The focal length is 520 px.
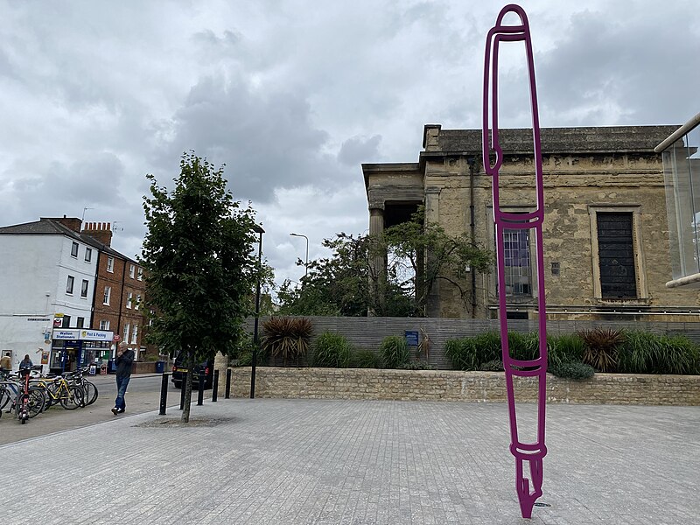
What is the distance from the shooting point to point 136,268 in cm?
4166

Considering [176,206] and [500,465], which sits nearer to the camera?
[500,465]

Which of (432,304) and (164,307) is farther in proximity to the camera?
(432,304)

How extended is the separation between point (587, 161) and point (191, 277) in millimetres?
20929

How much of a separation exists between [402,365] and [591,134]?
17.4 m

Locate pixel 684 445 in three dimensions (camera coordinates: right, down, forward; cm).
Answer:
(562, 308, 867)

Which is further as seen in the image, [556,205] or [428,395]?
[556,205]

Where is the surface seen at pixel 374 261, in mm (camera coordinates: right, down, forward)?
(1167, -61, 24156)

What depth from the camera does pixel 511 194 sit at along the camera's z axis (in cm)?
2470

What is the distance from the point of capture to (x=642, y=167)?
2419 centimetres

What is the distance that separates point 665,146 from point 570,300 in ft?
34.8

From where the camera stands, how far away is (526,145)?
25266 mm

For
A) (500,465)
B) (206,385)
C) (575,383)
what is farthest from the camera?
(206,385)

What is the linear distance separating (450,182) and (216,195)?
16238 mm

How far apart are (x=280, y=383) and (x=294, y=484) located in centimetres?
1019

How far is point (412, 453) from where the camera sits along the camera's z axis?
303 inches

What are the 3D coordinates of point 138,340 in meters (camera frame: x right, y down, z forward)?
(-16.80, 6.23, 41.06)

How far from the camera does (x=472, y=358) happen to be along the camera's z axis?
15711mm

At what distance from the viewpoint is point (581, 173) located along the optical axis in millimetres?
24594

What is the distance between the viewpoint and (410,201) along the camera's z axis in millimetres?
27344

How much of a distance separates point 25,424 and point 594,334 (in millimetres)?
15244

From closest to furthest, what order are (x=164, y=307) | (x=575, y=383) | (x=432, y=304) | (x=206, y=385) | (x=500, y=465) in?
(x=500, y=465) < (x=164, y=307) < (x=575, y=383) < (x=206, y=385) < (x=432, y=304)

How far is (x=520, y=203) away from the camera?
24.5 m
